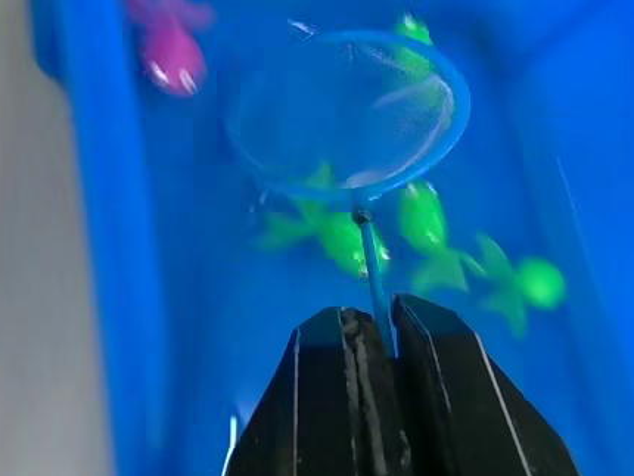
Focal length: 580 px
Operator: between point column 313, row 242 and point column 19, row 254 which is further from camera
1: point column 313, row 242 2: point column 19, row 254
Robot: 1: point column 313, row 242
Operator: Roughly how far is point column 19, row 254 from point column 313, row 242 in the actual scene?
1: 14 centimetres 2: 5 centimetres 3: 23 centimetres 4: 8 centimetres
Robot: 4: 8 centimetres
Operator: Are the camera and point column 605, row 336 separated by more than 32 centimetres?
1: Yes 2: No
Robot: 2: No
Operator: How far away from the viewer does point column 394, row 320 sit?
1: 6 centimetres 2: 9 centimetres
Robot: 2: 9 centimetres
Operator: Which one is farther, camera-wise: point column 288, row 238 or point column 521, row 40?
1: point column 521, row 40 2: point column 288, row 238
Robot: 1: point column 521, row 40
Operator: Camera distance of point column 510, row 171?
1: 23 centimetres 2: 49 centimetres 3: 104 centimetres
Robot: 1: 23 centimetres
